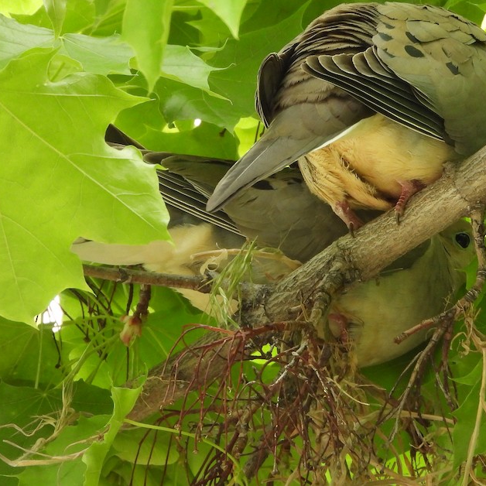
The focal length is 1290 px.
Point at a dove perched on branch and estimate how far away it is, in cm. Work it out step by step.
Position in the image: (295, 246)
Opposite edges: (108, 141), (448, 302)
Span in the image = sqrt((448 - 108)^2 + (302 - 141)^2) = 376 px
Real span: about 22.4 cm
Distance = focal length * real span / span in the image = 1290 * 22.4 / 376 = 76.9 cm
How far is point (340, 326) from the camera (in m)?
0.717
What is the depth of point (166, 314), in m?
0.809
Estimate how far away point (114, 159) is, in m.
0.595
